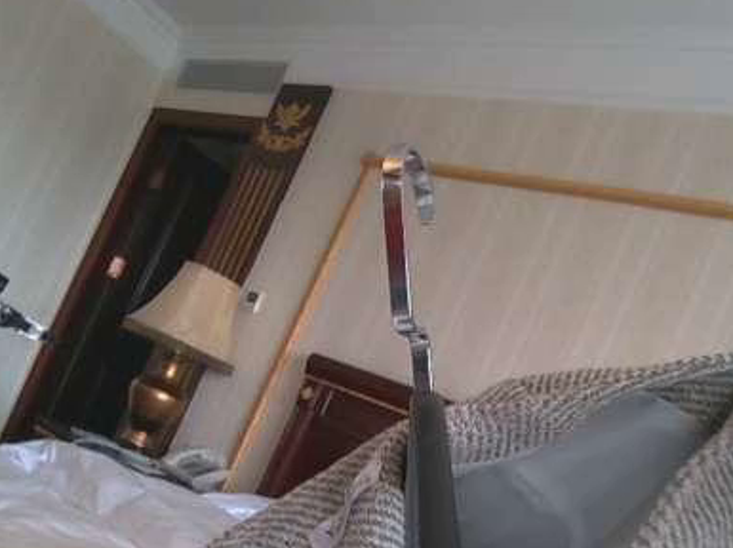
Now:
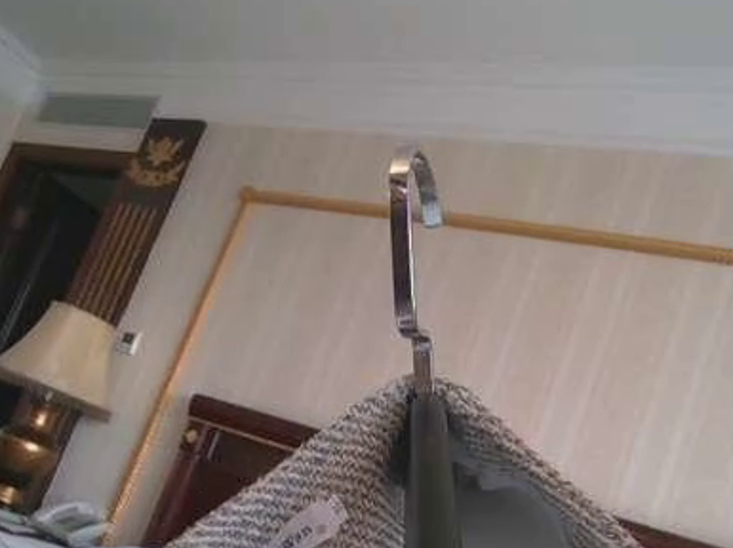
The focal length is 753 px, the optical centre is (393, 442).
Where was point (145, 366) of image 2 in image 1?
[267, 324]
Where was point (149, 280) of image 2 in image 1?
[273, 242]
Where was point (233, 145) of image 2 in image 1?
[357, 111]
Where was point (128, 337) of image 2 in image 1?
[252, 296]
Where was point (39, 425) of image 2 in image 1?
[169, 376]
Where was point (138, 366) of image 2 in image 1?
[260, 324]
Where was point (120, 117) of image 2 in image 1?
[253, 82]
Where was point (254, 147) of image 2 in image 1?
[378, 112]
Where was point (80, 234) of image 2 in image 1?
[211, 196]
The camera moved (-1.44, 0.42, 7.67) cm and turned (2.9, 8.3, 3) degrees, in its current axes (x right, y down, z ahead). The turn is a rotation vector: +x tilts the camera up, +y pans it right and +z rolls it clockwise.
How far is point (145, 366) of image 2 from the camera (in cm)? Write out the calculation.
Same point in image 1: (267, 324)
Lens distortion: small
Without the rotation = (267, 324) rotated by (-2.9, -8.3, -3) degrees = (147, 369)
Shift in y = 369 - 366 = 3 px, too small to triangulate
Estimated depth ≈ 278.1 cm
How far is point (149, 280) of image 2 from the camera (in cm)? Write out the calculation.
Same point in image 1: (273, 242)
Lens distortion: small
Without the rotation = (273, 242) rotated by (-2.9, -8.3, -3) degrees = (150, 286)
Shift in y = 286 - 280 = 6 px, too small to triangulate
Estimated depth ≈ 290.0 cm
